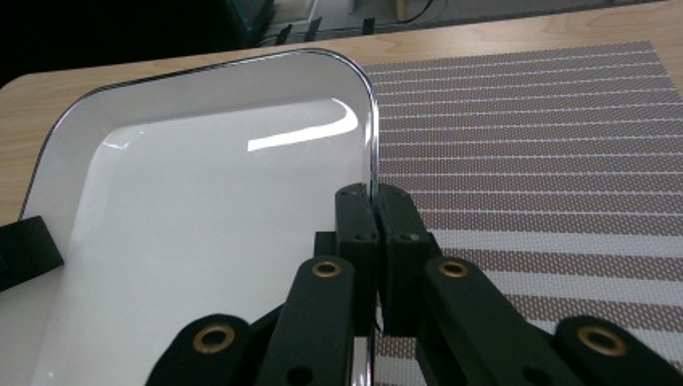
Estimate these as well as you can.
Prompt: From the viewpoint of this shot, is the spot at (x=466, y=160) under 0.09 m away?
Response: Nope

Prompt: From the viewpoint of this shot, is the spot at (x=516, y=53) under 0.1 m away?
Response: Nope

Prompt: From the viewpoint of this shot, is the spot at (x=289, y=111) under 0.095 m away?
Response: Nope

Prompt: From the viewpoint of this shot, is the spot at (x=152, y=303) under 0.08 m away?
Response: Nope

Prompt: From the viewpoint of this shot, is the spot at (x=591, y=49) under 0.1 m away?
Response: Nope

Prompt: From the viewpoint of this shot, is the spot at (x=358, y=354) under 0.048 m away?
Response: Nope

